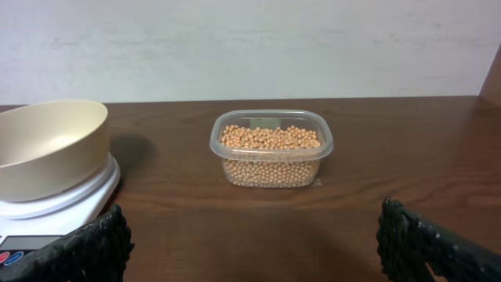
[request] Is the end effector's horizontal position to the right of the scale at (37,220)? Reply YES or NO.
[reply] YES
[request] Is the claw left of the bowl at (55,137)? Reply YES or NO.
[reply] NO
[request] If the gripper moves 6.2 cm forward, will its fingertips overshoot the scale at (37,220)? Reply YES or NO.
[reply] NO
[request] With respect to the image's vertical axis, is the bowl at (55,137) displaced down or up from the scale at (37,220)?
[reply] up
